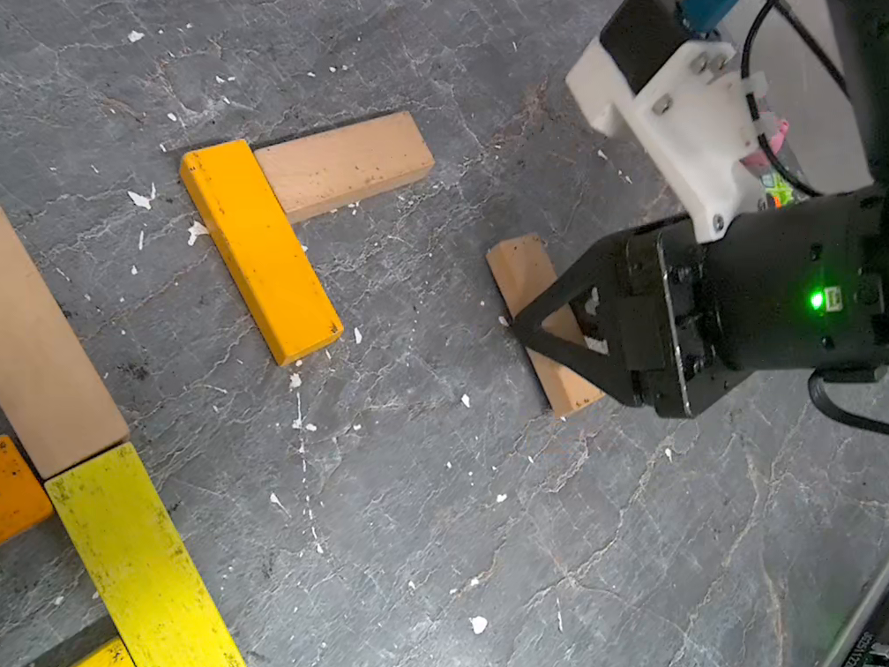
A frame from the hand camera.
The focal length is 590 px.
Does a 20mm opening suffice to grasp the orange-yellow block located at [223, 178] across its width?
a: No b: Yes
a
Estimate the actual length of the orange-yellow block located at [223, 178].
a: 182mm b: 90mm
b
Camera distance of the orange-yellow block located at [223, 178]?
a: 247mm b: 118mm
a
